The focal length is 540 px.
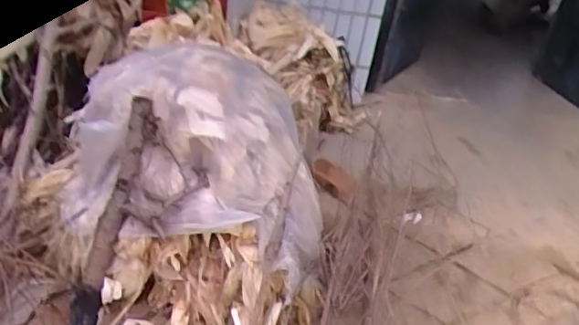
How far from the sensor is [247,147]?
1.48m

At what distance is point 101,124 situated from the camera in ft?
4.86

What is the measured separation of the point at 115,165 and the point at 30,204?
362 millimetres

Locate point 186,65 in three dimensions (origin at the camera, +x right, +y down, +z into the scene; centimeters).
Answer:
(-28.2, -26.7, 148.5)

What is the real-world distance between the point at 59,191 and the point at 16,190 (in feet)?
0.49

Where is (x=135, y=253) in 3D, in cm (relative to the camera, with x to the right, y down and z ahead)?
(-43.9, 25.9, 154.1)

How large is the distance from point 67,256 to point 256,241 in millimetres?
567

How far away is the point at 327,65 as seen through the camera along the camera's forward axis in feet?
6.79

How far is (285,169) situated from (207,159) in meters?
0.26

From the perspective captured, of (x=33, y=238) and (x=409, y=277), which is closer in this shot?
(x=33, y=238)

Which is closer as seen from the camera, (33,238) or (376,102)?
(33,238)

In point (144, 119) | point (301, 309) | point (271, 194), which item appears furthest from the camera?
point (301, 309)

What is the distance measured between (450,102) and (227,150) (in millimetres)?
1542

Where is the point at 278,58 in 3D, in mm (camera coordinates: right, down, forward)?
(-41, -369, 1925)

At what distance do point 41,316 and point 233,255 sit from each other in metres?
0.62

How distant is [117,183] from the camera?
4.831 feet

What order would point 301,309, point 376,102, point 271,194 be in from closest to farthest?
point 271,194 → point 301,309 → point 376,102

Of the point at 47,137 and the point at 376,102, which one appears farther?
the point at 376,102

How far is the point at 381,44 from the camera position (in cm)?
258.9

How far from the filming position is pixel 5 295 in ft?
5.41

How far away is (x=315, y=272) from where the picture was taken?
172.3 cm

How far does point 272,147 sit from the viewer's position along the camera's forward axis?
1569 mm

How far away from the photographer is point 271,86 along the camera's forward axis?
168.5cm
